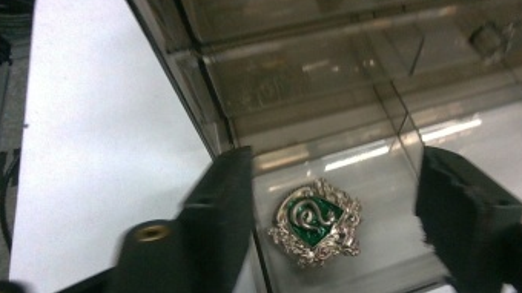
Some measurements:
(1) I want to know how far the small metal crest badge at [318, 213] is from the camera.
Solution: 5 in
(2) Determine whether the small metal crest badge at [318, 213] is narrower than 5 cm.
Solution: Yes
